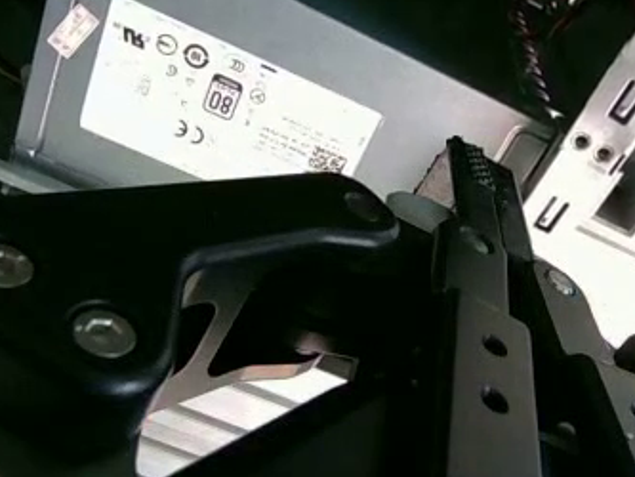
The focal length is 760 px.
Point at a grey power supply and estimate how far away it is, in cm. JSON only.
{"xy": [239, 27], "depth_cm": 20.0}
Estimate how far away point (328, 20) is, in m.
0.198
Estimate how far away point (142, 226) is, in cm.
9.1
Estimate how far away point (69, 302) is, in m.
0.076
